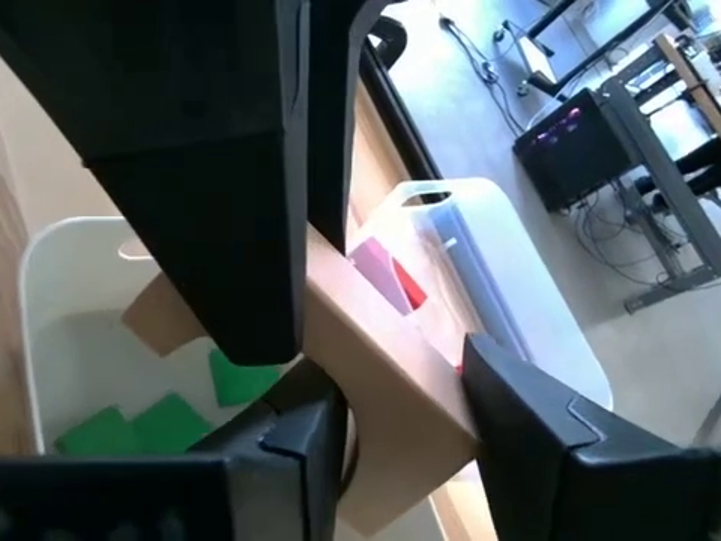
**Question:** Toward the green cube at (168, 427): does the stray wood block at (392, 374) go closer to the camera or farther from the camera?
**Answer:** Farther

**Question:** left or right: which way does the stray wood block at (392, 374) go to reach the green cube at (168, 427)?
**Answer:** Left

